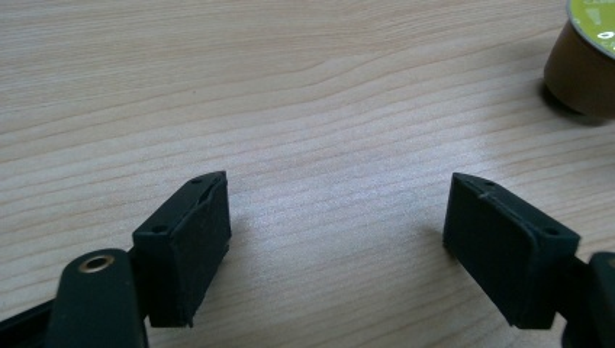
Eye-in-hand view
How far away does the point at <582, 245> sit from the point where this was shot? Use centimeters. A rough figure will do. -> 10 cm.
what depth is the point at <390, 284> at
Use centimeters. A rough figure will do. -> 10 cm.
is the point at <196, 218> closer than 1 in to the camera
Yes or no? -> No.
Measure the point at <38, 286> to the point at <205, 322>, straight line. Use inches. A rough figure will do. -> 2 in.
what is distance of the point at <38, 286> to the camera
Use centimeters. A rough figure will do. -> 10 cm.
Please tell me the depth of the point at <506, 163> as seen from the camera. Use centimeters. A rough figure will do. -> 12 cm.
